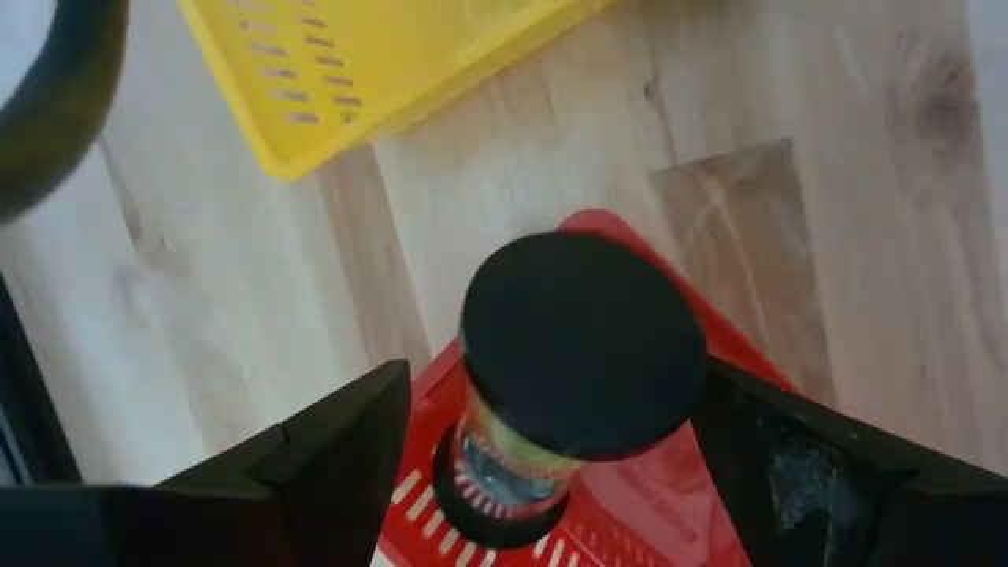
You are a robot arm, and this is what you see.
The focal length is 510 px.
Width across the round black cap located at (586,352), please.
0.040 meters

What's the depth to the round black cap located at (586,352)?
0.082 meters

